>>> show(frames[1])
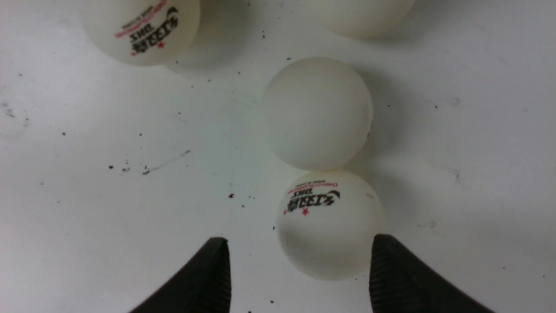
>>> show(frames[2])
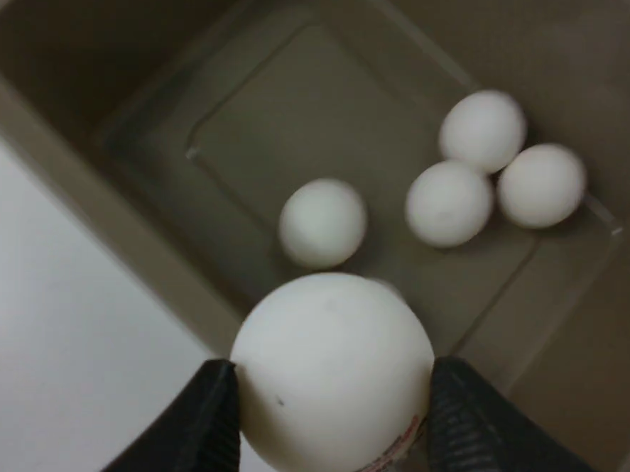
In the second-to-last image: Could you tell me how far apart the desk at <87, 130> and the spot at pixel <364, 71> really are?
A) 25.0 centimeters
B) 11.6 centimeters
B)
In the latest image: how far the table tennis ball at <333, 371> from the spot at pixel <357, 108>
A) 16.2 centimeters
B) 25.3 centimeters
B)
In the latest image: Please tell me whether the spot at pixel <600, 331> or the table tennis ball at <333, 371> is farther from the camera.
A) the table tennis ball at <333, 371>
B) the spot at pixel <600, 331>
B)
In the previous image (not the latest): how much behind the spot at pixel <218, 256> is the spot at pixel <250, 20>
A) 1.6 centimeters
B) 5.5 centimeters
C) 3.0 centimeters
B)
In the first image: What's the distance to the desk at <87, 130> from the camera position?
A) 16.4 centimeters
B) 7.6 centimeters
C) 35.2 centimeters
A)
